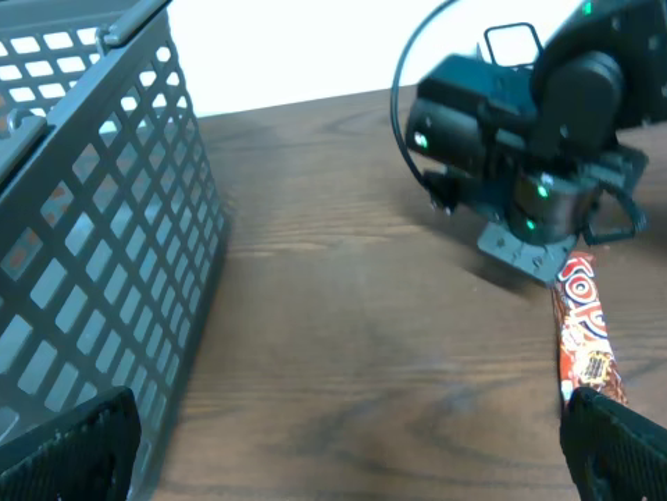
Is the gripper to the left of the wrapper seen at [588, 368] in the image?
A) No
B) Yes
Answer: B
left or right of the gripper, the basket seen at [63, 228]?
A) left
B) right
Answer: A
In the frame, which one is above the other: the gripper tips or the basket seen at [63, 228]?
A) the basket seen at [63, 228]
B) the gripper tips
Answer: A
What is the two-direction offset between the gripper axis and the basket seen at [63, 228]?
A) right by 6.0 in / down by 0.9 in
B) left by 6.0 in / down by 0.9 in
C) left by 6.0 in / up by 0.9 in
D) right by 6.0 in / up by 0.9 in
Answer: B
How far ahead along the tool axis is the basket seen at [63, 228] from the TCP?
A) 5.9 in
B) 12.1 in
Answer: A
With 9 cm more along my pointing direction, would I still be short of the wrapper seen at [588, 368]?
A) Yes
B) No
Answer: A
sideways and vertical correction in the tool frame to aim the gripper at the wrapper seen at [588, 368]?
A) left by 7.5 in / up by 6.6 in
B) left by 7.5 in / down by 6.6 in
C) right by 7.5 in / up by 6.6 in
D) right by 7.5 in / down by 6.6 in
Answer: D
